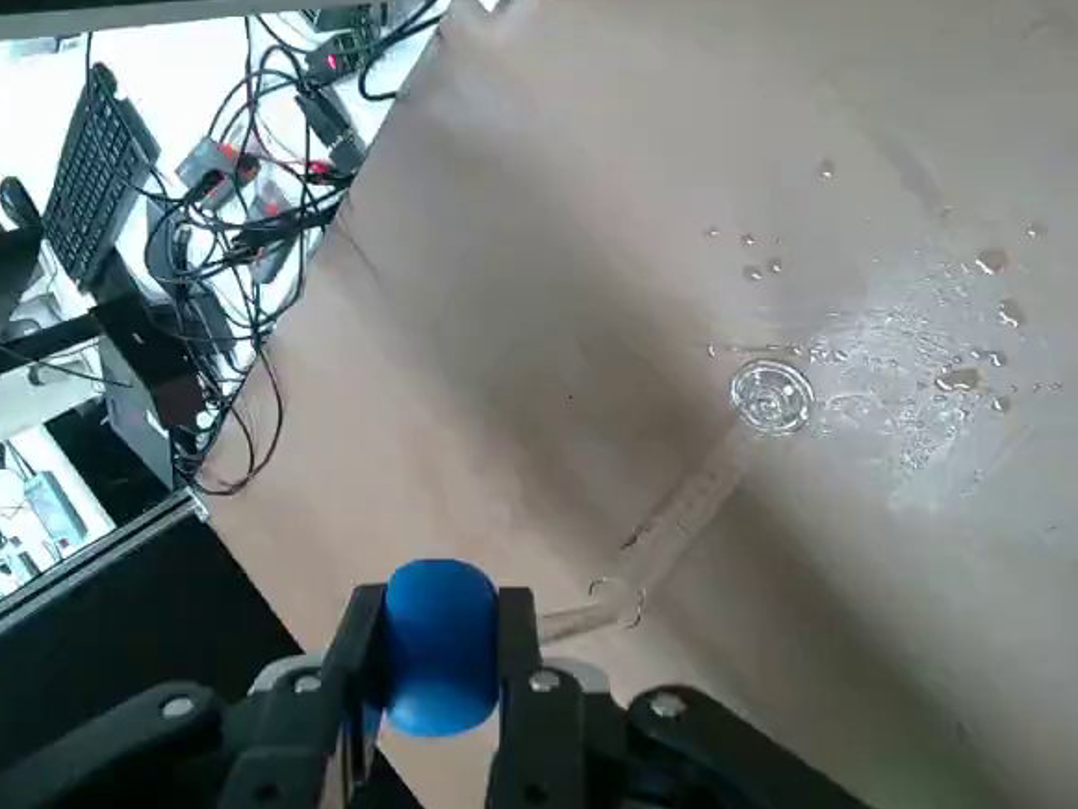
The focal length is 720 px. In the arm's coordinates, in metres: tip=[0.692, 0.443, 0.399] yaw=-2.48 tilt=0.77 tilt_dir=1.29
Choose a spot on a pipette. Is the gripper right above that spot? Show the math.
Pipette: pixel (442, 680)
Spot straight below the gripper: (884, 190)
Offset right in the picture: about 0.015 m, ignoring height (the point only appears left of the landing spot because of the viewpoint)
Offset up in the picture: about 0.013 m, ignoring height (the point only appears below the landing spot because of the viewpoint)
Picture right, in the arm's axes = (cos(yaw), sin(yaw)) = (cos(-2.48), sin(-2.48)) = (-0.789, -0.614)
Picture up, in the arm's axes = (-sin(yaw), cos(yaw)) = (0.614, -0.789)
Move = offset right * picture right + offset up * picture up = 0.015 * (-0.789, -0.614) + 0.013 * (0.614, -0.789) = (-0.004, -0.019) m
New position = tip + move = (0.692, 0.443) + (-0.004, -0.019) = (0.688, 0.424) m
Distance to move = sqrt((-0.004)^2 + (-0.019)^2) = 0.019 m
Lined up (within 0.02 m)? 0.019 < 0.02, so yes
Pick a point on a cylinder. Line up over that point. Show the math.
Cylinder: pixel (770, 398)
Spot straight below the gripper: (884, 190)
Offset right in the picture: about -0.037 m
Offset up in the picture: about -0.163 m
Picture right, in the arm's axes = (cos(yaw), sin(yaw)) = (cos(-2.48), sin(-2.48)) = (-0.789, -0.614)
Picture up, in the arm's axes = (-sin(yaw), cos(yaw)) = (0.614, -0.789)
Move = offset right * picture right + offset up * picture up = -0.037 * (-0.789, -0.614) + (-0.163) * (0.614, -0.789) = (-0.071, 0.151) m
New position = tip + move = (0.692, 0.443) + (-0.071, 0.151) = (0.621, 0.594) m
Distance to move = sqrt((-0.071)^2 + 0.151^2) = 0.167 m
Lined up before the move (within 0.02 m)? 0.167 >= 0.02, so no
